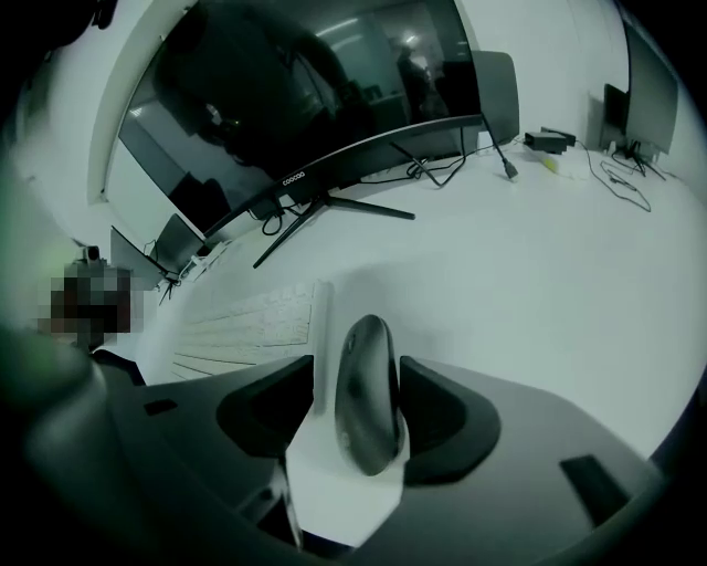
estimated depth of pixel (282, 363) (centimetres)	8
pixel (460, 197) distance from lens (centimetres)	23
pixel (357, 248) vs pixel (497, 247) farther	pixel (357, 248)
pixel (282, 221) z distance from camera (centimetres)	41
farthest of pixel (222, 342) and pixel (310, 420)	pixel (222, 342)
